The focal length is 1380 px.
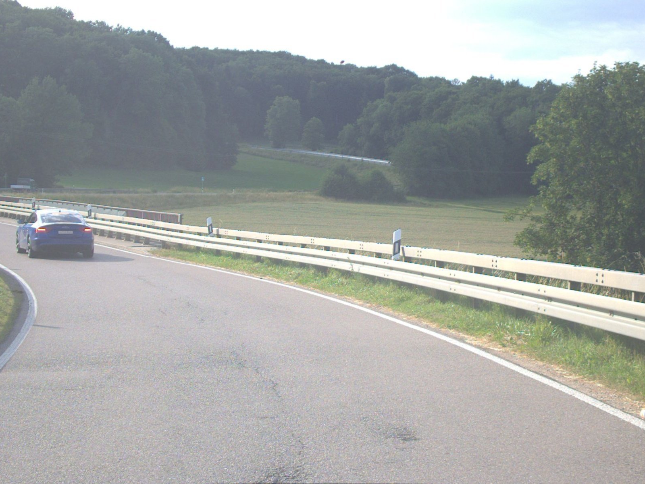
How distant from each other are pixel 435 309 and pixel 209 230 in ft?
68.3

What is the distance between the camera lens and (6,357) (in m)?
15.4

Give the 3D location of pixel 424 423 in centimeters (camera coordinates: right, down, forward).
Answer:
(74, 131, 1005)

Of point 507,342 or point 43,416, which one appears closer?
point 43,416

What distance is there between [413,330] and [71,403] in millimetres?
6949

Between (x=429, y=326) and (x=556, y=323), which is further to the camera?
(x=429, y=326)

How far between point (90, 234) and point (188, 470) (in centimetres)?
3025

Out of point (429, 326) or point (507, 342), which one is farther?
point (429, 326)

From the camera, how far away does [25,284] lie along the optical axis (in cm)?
2898

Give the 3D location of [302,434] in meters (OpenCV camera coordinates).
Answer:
(-0.14, 1.33, 9.56)

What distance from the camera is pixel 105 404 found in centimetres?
1134

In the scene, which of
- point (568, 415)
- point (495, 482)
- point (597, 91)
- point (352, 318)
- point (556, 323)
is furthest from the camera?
point (597, 91)

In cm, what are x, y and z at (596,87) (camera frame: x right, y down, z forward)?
(1079, -604, 5445)

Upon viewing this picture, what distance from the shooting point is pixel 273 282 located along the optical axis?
2895cm

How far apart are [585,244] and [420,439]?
46.7 m

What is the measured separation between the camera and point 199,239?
40338mm

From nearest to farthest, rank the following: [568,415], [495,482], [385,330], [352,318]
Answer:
[495,482]
[568,415]
[385,330]
[352,318]

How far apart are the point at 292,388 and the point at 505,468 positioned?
4.19 m

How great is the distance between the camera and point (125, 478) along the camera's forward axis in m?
8.16

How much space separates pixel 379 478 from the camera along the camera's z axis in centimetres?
804

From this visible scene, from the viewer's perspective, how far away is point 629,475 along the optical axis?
7.92m

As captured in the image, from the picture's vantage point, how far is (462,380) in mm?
12395

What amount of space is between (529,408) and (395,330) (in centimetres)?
704
